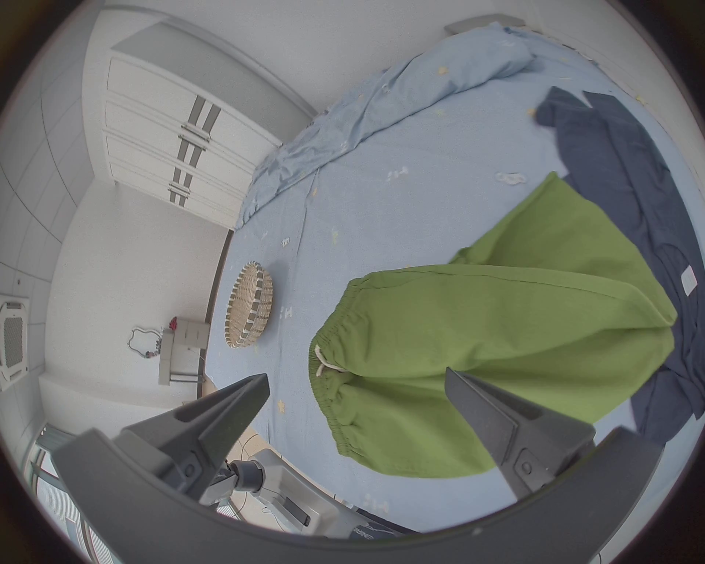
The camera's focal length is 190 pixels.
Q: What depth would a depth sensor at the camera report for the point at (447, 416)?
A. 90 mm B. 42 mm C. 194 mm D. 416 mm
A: C. 194 mm
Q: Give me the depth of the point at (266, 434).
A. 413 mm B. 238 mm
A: A. 413 mm
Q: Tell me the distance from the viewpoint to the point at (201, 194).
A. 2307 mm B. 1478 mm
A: B. 1478 mm
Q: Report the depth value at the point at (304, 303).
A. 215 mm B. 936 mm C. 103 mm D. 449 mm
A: D. 449 mm
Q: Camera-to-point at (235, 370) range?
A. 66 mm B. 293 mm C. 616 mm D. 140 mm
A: C. 616 mm
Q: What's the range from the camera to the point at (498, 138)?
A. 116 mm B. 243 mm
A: B. 243 mm
